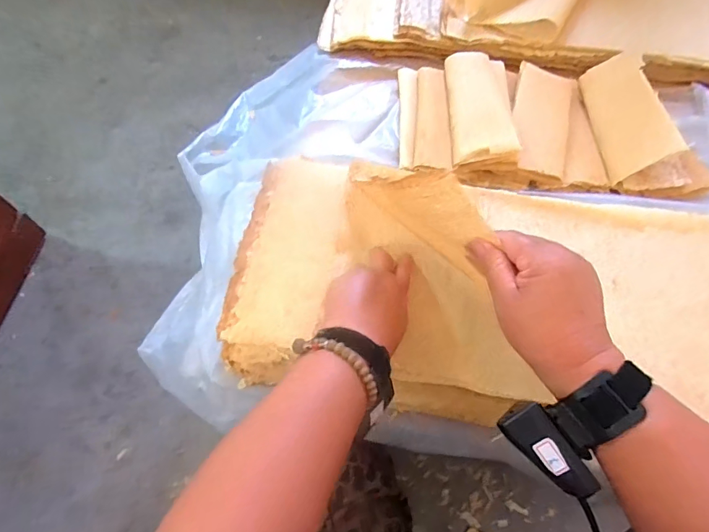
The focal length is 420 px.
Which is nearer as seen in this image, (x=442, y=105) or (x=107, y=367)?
(x=442, y=105)

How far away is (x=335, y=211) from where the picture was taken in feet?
1.77

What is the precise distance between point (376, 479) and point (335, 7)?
35.92 inches

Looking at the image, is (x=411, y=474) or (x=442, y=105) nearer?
(x=442, y=105)

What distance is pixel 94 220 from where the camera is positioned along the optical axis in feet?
4.06

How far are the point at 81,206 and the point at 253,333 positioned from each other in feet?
3.61

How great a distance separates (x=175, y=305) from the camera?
2.359 ft

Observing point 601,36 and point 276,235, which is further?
point 601,36

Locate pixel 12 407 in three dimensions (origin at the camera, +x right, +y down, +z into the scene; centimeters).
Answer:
(-81.2, 33.7, 99.7)

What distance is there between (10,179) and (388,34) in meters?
1.17

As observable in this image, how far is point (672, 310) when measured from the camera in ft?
1.61

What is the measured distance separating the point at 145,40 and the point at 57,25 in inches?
18.08

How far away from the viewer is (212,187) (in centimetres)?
68.1

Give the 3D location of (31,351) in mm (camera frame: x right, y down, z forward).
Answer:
(-815, 215, 1062)

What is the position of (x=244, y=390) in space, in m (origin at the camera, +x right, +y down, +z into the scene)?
(-0.140, 0.159, 0.538)

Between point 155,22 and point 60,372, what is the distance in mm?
1289

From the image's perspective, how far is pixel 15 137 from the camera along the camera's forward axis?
1.37 metres

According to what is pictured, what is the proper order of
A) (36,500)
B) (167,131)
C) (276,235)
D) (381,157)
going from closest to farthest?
1. (276,235)
2. (381,157)
3. (36,500)
4. (167,131)

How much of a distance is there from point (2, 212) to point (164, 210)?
0.37 meters

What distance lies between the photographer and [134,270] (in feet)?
3.83

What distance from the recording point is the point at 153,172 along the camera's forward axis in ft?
4.18

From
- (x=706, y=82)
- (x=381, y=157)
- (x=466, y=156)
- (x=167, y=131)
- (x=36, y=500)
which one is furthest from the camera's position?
(x=167, y=131)

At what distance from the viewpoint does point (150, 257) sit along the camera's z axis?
1.21 metres
